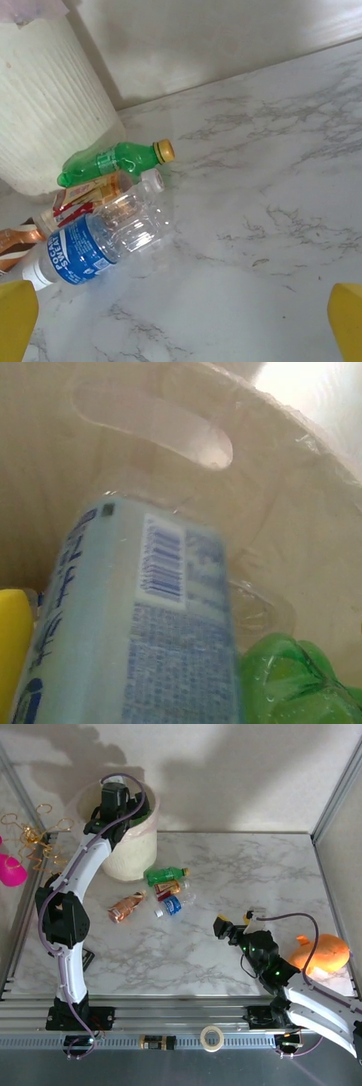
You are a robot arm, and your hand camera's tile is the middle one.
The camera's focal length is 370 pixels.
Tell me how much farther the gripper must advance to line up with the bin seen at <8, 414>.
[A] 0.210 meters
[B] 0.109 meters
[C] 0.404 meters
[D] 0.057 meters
B

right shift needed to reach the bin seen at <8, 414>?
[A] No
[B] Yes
A

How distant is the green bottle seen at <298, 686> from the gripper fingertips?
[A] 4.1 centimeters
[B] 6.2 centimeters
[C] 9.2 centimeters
A

